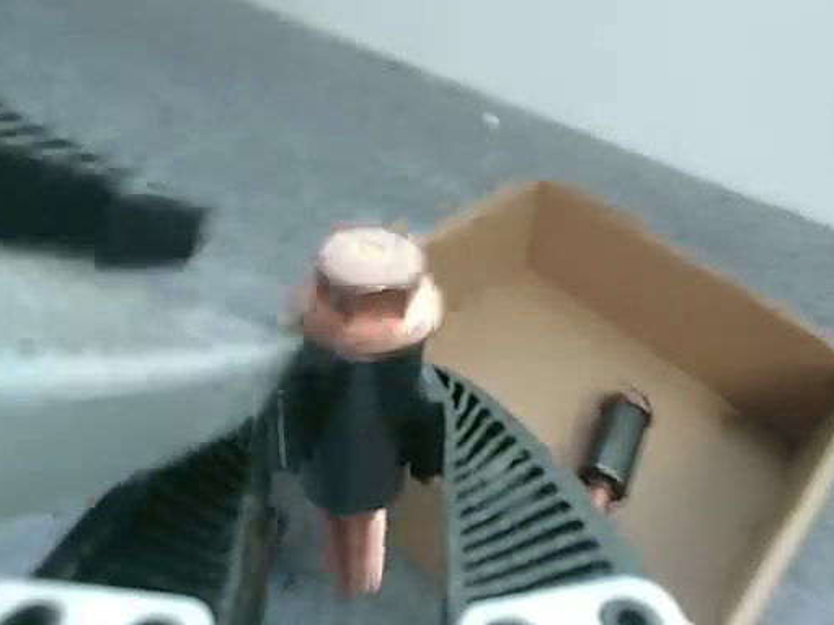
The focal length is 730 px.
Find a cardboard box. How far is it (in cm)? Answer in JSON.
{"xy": [572, 307], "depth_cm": 33.2}
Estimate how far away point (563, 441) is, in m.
0.274
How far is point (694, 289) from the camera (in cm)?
29.4
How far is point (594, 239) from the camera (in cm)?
31.8
